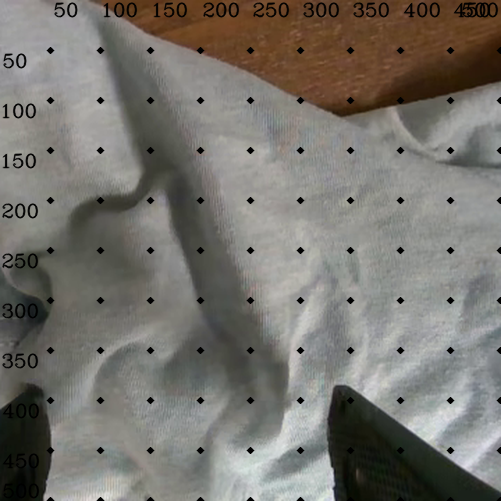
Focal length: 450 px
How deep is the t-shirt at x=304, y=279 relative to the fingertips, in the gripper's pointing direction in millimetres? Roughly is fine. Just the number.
28
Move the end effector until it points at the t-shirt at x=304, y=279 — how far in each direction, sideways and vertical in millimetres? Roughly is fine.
right by 29 / up by 16
